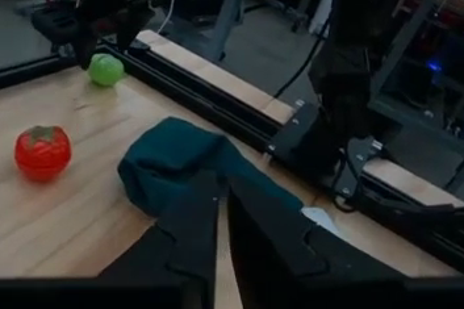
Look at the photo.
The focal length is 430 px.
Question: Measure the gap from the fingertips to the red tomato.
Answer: about 13.1 inches

